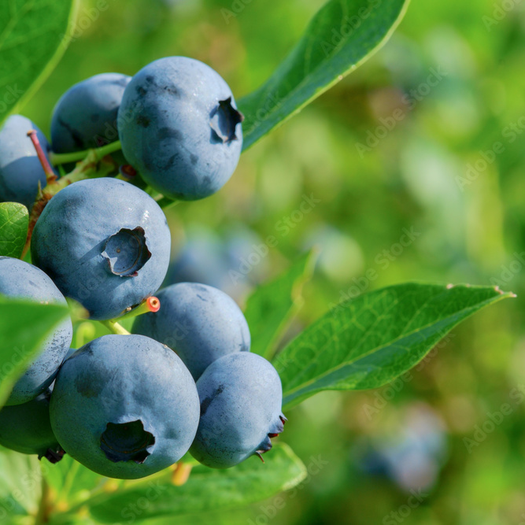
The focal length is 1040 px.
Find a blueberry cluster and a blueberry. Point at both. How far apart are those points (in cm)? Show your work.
Blueberry cluster: at (121, 280), depth ≈ 11.4 cm
Blueberry: at (125, 406), depth ≈ 11.0 cm
Difference in the image plane ≈ 1.3 cm
Depth difference = 11.4 - 11.0 = 0.4 cm
Distance = √(difference in the image plane² + depth difference²) = √(1.3² + 0.4²) = 1.4 cm
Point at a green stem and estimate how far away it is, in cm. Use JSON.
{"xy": [84, 153], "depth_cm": 13.1}
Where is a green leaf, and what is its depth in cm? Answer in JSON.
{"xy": [376, 338], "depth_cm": 13.8}
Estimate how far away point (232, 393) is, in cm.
11.8
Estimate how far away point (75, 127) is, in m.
0.135
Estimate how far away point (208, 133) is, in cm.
12.5
